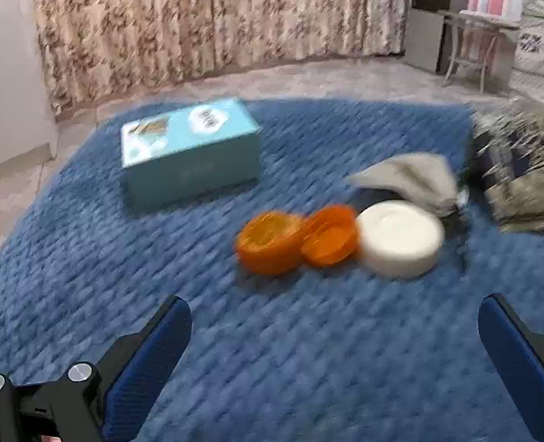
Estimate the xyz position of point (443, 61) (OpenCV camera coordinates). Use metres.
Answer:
(1.290, -1.241, 2.282)

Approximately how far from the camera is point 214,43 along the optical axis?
2.104 meters

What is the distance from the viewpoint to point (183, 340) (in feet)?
0.350

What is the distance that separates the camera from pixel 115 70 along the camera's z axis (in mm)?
1896

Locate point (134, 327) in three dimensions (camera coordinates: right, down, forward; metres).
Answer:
(-0.080, 0.060, 0.185)

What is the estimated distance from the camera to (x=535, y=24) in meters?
1.368

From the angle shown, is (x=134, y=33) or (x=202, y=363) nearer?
(x=202, y=363)

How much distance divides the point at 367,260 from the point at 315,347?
2.68 inches

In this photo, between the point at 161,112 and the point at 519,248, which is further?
the point at 161,112

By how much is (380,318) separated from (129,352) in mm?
143

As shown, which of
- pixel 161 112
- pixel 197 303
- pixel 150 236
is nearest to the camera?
pixel 197 303

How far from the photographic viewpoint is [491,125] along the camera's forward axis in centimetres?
24.0

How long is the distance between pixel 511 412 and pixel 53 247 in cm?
31.3

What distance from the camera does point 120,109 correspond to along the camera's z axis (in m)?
1.865

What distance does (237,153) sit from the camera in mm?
270

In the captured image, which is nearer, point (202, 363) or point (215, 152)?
point (202, 363)

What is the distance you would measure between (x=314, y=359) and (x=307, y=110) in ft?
0.936

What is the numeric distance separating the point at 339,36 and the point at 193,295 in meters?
2.737

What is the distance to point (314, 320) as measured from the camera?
0.188m

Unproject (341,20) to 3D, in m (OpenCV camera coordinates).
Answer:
(0.487, -1.541, 2.361)

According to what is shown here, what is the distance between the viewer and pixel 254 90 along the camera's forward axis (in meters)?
2.005

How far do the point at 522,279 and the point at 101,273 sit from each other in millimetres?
280

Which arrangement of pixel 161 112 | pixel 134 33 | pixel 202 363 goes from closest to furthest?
pixel 202 363 < pixel 161 112 < pixel 134 33
